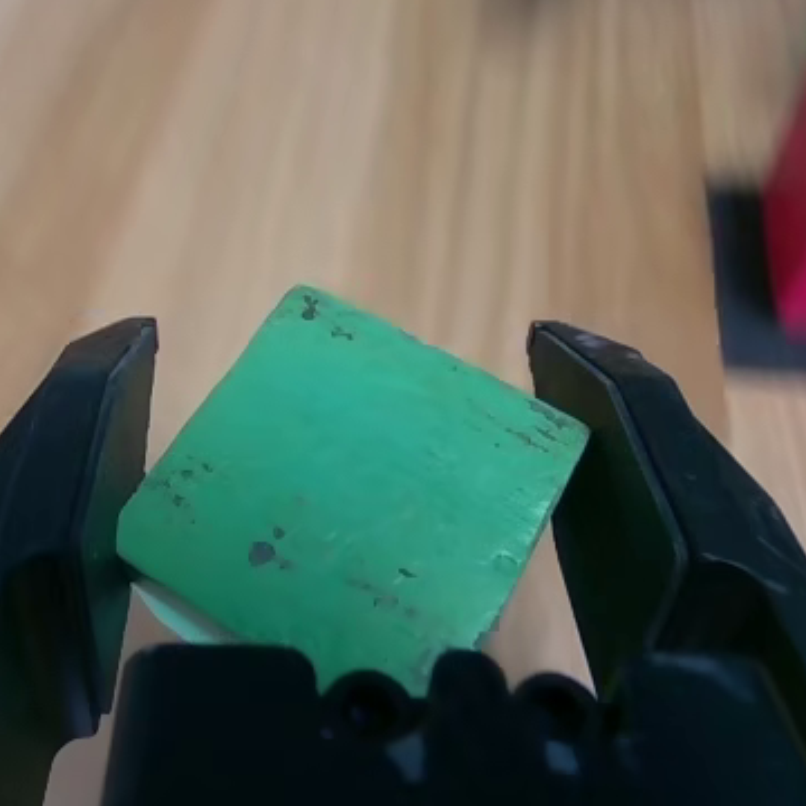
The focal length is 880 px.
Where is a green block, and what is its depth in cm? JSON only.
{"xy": [357, 493], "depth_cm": 9.0}
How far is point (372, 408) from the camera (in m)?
0.096
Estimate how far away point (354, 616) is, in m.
0.084
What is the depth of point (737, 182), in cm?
20.4
